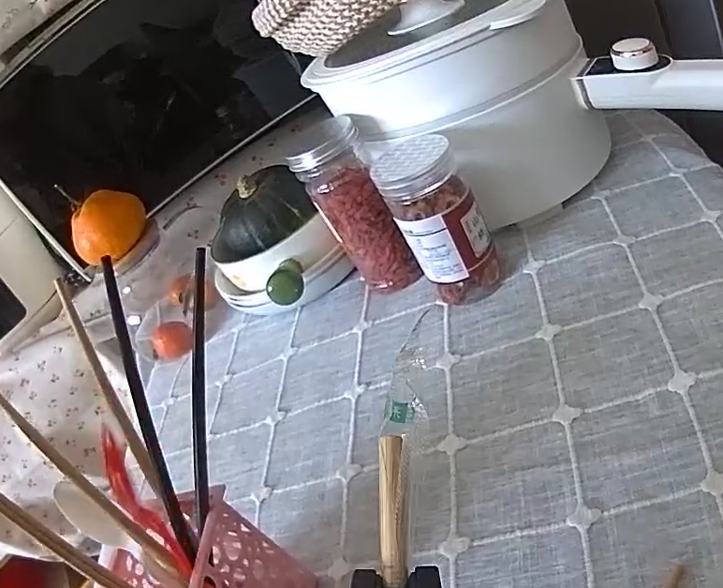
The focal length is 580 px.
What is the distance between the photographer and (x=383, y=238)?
0.46 m

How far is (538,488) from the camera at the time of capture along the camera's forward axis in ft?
0.93

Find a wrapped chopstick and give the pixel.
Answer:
(392, 502)

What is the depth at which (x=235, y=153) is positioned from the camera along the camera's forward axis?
2.159 ft

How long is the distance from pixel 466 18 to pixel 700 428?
1.059 ft

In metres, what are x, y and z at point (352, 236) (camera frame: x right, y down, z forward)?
(-0.007, -0.045, 0.456)

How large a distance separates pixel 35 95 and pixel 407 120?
40.4cm

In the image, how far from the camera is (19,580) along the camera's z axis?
35.17 inches

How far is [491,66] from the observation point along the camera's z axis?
37.5cm

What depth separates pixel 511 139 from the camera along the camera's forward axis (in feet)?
1.33

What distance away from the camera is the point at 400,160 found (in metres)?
0.39

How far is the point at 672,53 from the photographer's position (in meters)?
0.48

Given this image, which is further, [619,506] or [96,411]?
[96,411]

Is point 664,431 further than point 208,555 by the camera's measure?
Yes

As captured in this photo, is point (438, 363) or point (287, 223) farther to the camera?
point (287, 223)

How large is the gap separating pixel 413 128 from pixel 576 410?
229mm

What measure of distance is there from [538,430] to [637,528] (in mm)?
88

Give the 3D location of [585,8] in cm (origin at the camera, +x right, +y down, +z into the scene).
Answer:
(23.2, -33.0, 55.1)
